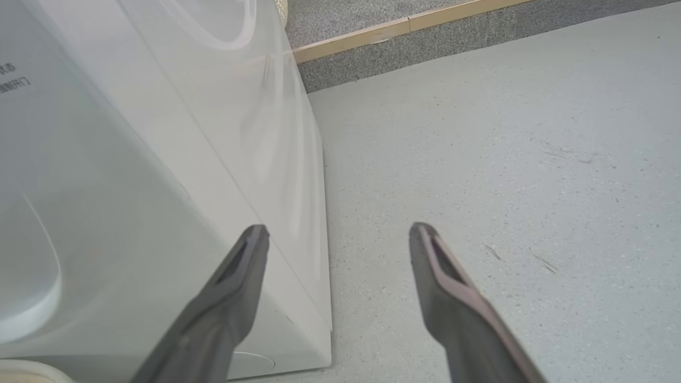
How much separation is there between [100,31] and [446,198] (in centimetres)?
48.5

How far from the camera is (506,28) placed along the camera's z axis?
0.73m

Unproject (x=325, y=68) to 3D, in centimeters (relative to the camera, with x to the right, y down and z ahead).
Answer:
(-3.1, -26.0, 75.3)

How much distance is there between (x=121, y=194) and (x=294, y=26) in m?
0.71

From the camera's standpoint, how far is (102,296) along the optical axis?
245mm

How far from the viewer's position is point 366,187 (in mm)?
594

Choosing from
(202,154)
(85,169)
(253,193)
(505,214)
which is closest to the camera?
(85,169)

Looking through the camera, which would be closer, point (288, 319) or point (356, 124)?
point (288, 319)

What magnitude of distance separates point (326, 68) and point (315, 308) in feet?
1.75

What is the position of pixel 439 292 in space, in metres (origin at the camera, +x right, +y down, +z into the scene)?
(0.023, 0.023, 0.084)

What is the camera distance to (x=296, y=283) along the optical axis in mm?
335

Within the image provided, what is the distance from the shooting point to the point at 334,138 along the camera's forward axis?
2.258 feet

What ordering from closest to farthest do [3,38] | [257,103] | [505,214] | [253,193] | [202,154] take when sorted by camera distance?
1. [3,38]
2. [202,154]
3. [253,193]
4. [257,103]
5. [505,214]

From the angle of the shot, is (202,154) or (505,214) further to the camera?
(505,214)

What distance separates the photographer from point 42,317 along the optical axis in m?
0.27

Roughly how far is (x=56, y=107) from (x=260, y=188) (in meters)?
0.17

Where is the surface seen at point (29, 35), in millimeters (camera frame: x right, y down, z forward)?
(-104, -52, 114)

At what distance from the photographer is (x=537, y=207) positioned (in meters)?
0.50

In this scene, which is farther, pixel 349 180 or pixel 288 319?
pixel 349 180

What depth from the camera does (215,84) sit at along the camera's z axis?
23.9cm

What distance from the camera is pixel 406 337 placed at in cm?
43.3

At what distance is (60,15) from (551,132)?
0.63 metres

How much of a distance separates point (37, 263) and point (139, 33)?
0.19 metres
